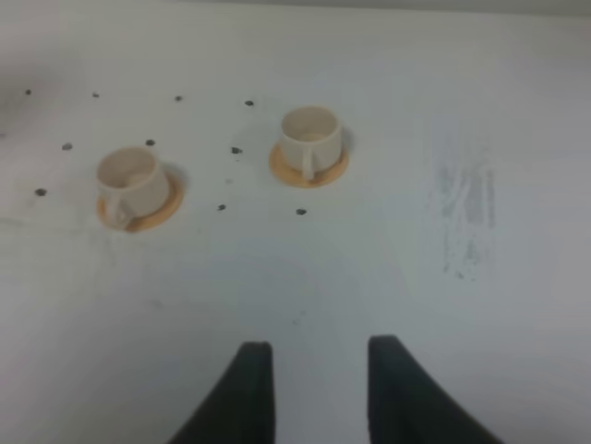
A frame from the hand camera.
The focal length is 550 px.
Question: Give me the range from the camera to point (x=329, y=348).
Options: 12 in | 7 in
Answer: 12 in

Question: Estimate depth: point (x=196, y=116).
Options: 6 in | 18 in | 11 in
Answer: 18 in

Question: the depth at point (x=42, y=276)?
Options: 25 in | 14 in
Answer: 14 in

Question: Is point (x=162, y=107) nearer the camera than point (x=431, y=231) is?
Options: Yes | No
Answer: No

